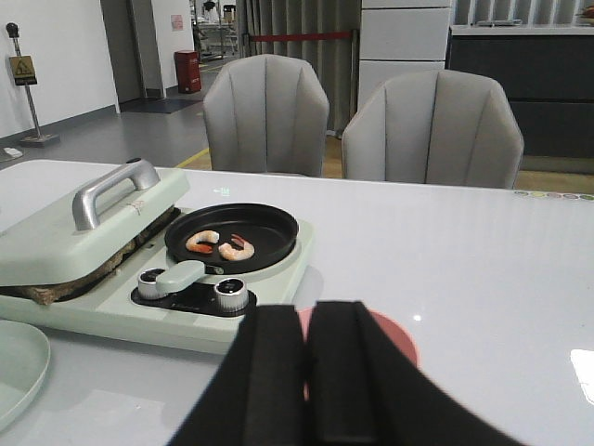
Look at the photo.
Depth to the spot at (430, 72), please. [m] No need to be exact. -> 1.35 metres.
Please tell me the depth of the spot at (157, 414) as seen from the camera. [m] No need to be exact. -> 0.41 metres.
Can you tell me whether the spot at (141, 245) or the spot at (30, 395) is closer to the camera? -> The spot at (30, 395).
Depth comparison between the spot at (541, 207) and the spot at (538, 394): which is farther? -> The spot at (541, 207).
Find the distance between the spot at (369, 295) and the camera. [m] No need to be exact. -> 0.57 metres.
